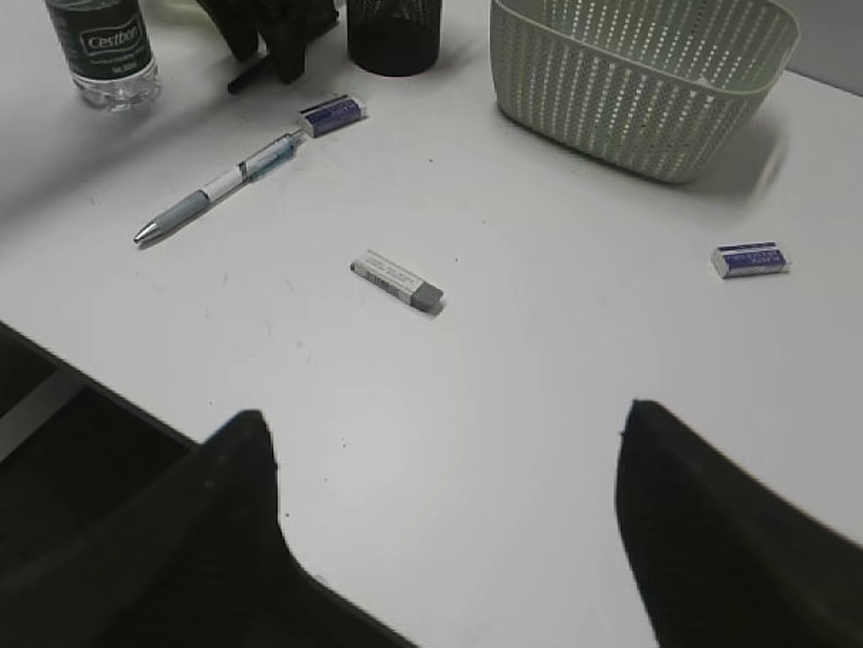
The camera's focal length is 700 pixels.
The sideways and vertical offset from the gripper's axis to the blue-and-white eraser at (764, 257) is 21cm right and 8cm down.
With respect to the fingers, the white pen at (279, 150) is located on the left.
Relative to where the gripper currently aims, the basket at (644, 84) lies 13cm right and 2cm up.
